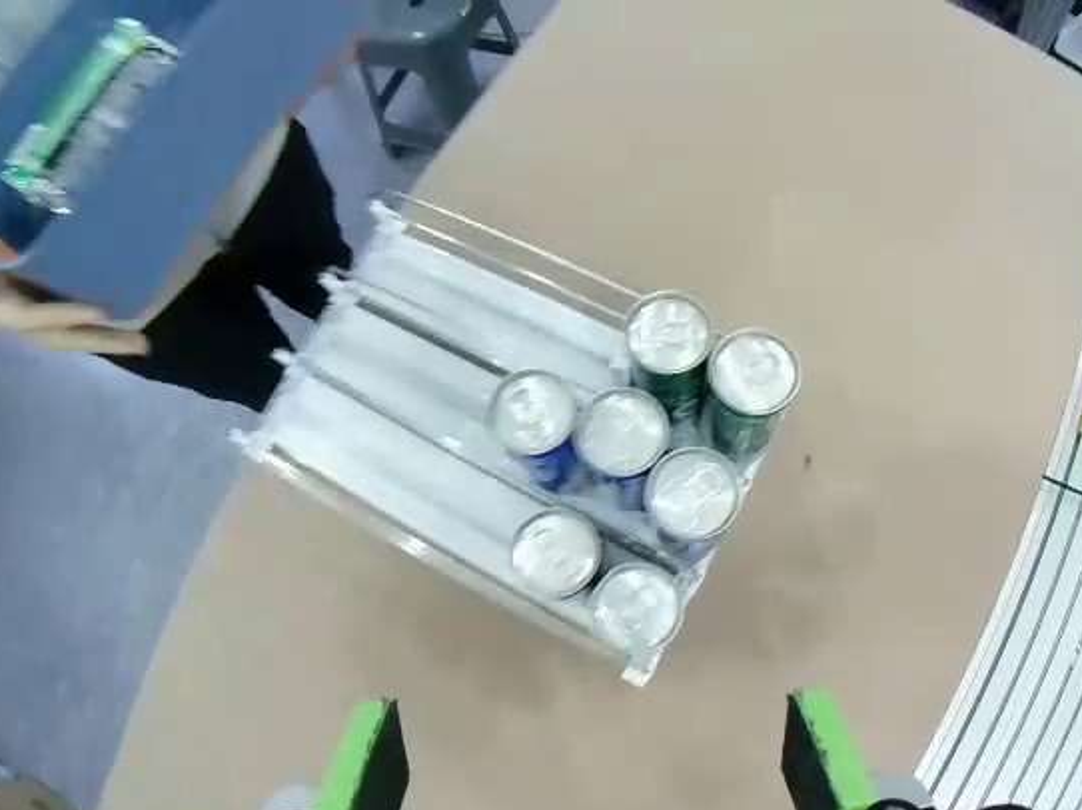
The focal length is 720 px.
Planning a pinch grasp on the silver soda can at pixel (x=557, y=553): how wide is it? About 5.0cm
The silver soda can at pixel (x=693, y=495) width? About 5.3cm
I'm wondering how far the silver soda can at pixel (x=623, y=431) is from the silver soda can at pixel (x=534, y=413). About 5.3cm
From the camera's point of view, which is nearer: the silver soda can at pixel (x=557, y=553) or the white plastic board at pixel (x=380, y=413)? The silver soda can
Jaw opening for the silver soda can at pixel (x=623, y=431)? About 4.8cm
